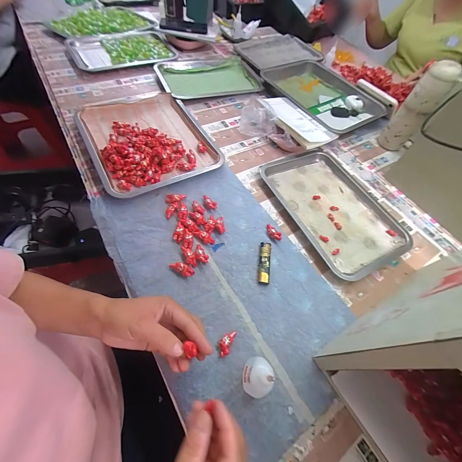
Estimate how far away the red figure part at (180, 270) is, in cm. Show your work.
Edges: (171, 263), (192, 275)
Physical size ≈ 4.1 cm
Apparent size = √((192 − 171)² + (275 − 263)²) = 24 px
Focal length ≈ 230 px
Distance = focal length × physical size / apparent size = 230 × 4.1 / 24 = 39.3 cm
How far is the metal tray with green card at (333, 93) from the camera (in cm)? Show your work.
Edges: (260, 73), (390, 111)
Physical size ≈ 43.9 cm
Apparent size = √((390 − 260)² + (111 − 73)²) = 135 px
Distance = focal length × physical size / apparent size = 230 × 43.9 / 135 = 74.8 cm
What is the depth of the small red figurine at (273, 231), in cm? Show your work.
Edges: (266, 227), (281, 239)
Physical size ≈ 3.9 cm
Apparent size = √((281 − 266)² + (239 − 227)²) = 19 px
Distance = focal length × physical size / apparent size = 230 × 3.9 / 19 = 47.2 cm
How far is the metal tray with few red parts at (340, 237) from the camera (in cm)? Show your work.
Edges: (286, 156), (374, 272)
Physical size ≈ 32.5 cm
Apparent size = √((374 − 286)² + (272 − 156)²) = 146 px
Distance = focal length × physical size / apparent size = 230 × 32.5 / 146 = 51.2 cm
